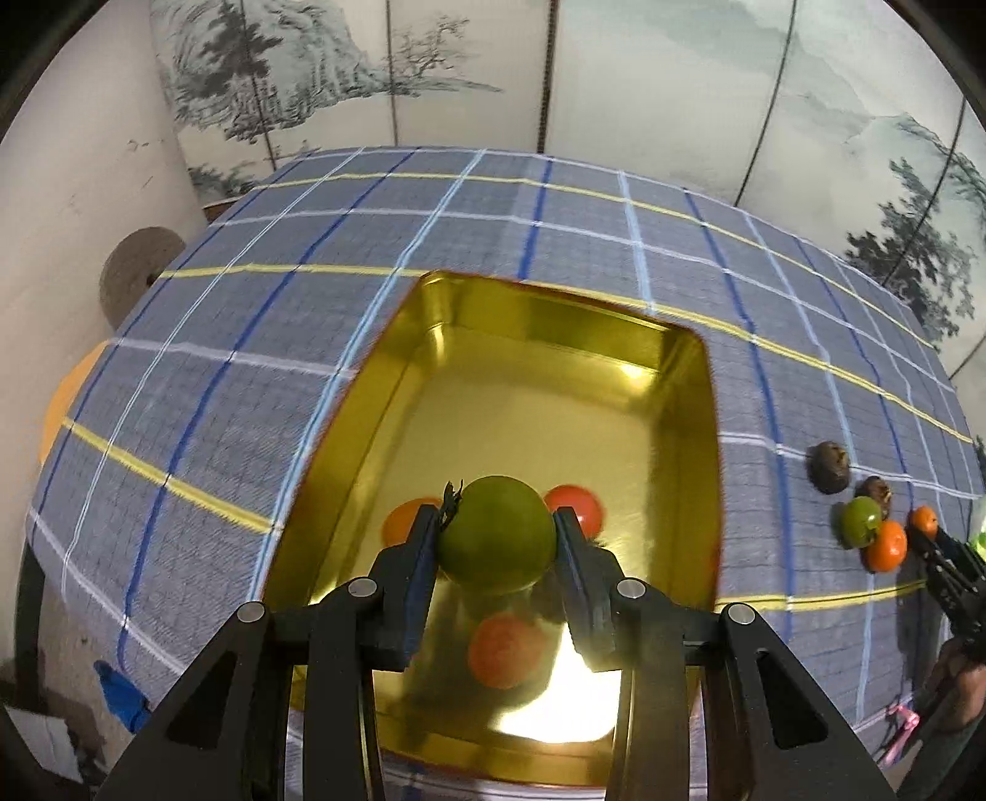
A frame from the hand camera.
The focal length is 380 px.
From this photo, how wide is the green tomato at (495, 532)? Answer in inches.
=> Around 1.2 inches across.
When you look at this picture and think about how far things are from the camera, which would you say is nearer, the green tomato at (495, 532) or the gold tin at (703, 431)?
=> The green tomato is closest.
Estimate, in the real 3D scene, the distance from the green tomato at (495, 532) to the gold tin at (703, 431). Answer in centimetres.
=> The distance is about 13.8 centimetres.
